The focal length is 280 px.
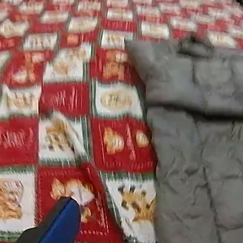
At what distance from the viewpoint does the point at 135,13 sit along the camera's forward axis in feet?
2.479

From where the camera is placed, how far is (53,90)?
0.411 meters

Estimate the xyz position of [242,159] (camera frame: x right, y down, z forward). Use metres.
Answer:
(0.138, 0.045, 0.298)

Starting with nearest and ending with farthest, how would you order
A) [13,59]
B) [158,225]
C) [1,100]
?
1. [158,225]
2. [1,100]
3. [13,59]

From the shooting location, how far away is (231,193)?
10.55 inches

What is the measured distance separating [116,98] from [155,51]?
0.467 feet

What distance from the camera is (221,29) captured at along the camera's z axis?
0.749 metres

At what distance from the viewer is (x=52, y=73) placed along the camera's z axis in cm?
45.4

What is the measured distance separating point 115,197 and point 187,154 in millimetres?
90

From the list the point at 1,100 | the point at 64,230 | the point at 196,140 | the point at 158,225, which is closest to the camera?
the point at 64,230

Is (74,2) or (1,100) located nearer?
(1,100)

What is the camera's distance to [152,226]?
0.251 m

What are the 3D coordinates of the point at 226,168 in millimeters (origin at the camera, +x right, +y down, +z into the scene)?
(114, 53, 288)

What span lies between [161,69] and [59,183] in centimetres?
24.6

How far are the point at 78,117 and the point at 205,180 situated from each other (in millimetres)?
181

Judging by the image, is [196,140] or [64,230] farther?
[196,140]

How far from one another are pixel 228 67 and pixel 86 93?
0.804 ft

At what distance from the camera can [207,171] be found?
0.283 meters

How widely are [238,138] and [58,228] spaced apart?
28.0 centimetres

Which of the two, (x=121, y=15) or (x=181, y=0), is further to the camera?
(x=181, y=0)

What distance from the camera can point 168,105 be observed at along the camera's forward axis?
14.05 inches

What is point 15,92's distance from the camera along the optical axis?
1.314 ft

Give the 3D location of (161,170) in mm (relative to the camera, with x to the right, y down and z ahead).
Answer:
(40, 51, 283)
